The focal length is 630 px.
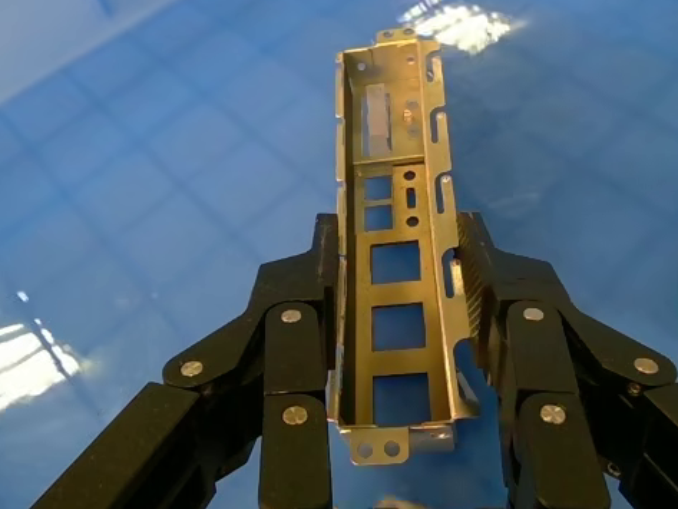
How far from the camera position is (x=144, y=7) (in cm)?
29.0

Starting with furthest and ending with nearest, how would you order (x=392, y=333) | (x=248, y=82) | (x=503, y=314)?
(x=248, y=82), (x=392, y=333), (x=503, y=314)

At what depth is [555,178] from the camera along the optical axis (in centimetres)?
20.2

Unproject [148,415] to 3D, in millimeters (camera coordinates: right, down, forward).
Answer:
(-29, 25, 98)

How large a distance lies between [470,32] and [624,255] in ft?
0.38

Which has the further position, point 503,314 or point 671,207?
point 671,207

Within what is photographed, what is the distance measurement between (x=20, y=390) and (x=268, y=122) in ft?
0.41

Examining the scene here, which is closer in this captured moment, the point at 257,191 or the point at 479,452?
the point at 479,452

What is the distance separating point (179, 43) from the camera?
10.89 inches

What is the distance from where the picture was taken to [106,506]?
0.08m

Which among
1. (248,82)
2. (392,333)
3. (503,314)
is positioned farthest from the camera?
(248,82)

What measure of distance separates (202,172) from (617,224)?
0.14m

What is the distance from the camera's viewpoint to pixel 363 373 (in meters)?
0.16

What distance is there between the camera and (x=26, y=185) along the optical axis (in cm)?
24.5

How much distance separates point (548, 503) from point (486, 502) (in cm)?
8.4

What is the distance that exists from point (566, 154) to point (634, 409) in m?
0.12

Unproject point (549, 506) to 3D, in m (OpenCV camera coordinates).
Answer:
(0.026, 0.032, 0.078)

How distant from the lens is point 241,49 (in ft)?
0.88

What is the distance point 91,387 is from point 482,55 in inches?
7.20

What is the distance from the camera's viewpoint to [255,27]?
273 millimetres

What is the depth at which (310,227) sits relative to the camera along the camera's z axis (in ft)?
0.69

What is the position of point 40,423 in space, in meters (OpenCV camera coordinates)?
(-0.088, 0.050, 0.189)

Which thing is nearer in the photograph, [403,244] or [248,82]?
[403,244]
